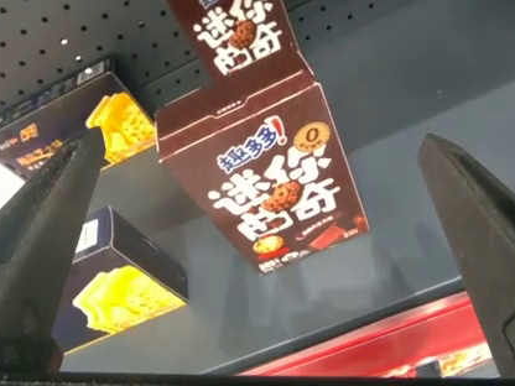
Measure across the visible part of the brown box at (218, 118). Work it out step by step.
Actual size: about 8.6 cm
Endpoints: (158, 144), (313, 79)
Apparent size = sqrt((313 - 158)^2 + (144 - 79)^2) = 168 px
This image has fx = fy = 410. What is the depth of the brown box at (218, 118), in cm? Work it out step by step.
Depth = focal length * actual size / apparent size = 410 * 8.6 / 168 = 21.0 cm
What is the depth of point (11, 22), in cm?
38.3
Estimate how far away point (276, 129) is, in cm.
20.9
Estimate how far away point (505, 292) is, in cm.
8.4
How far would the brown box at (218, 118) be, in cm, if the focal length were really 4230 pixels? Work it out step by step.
Depth = focal length * actual size / apparent size = 4230 * 8.6 / 168 = 216.5 cm
